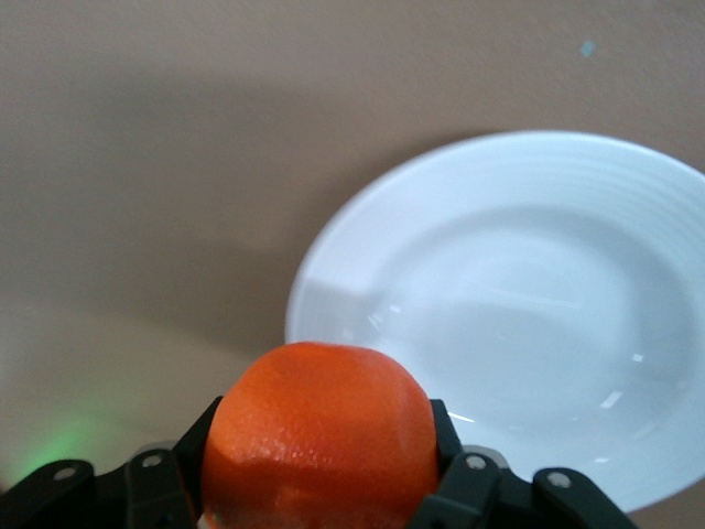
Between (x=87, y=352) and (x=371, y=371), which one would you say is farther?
(x=87, y=352)

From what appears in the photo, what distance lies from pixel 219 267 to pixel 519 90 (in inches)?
7.03

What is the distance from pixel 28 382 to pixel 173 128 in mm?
244

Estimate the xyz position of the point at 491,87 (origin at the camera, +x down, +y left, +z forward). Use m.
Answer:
(-0.079, -0.059, 0.185)

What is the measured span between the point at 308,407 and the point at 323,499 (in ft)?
0.074

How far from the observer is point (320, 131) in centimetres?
20.6

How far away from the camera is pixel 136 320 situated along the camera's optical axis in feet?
0.897

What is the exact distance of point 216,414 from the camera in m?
0.124

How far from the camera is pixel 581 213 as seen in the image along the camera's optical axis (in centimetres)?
18.1

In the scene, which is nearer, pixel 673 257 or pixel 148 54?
pixel 673 257

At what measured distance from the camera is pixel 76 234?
0.834 feet

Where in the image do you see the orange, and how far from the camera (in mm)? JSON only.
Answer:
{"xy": [321, 433], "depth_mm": 110}

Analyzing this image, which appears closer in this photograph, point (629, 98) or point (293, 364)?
point (293, 364)

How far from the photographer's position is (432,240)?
0.199 meters

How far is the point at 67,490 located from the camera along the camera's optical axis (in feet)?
0.316

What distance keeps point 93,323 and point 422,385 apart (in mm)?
218

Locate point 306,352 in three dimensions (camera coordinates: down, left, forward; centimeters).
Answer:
(2.6, 1.6, 13.5)

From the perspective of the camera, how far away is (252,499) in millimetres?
106
